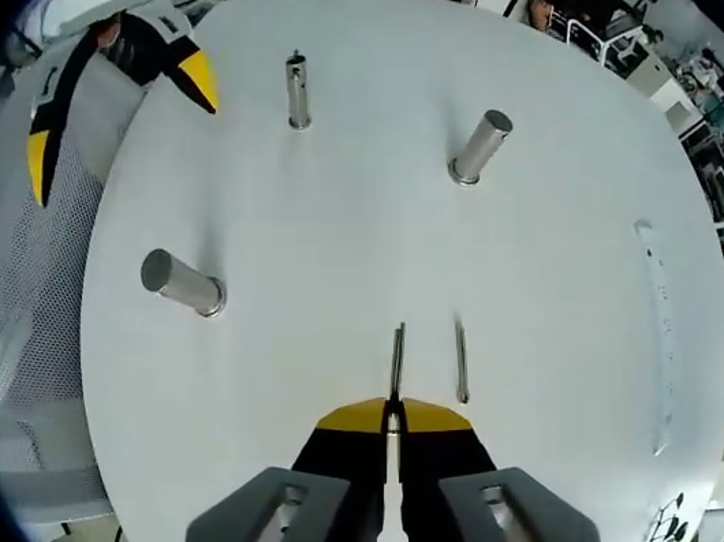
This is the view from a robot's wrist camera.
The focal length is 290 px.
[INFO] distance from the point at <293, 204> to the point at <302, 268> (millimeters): 46
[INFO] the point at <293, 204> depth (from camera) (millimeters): 190
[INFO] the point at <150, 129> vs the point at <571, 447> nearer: point at <571, 447>
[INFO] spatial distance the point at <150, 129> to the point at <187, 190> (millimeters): 107
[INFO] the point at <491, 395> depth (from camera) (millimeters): 167
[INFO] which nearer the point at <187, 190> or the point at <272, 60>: point at <187, 190>
